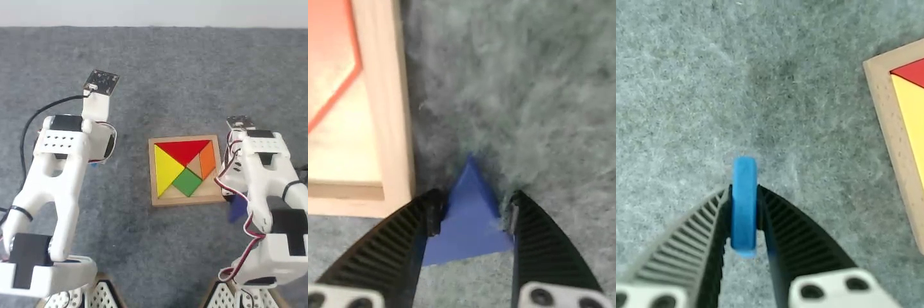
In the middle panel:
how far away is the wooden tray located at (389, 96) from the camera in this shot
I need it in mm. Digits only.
88
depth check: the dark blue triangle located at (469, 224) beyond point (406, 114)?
yes
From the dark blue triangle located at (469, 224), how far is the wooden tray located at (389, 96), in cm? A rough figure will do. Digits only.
7
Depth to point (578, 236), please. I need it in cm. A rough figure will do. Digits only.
14
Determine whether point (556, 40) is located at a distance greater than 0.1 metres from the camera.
no
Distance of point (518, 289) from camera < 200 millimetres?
yes
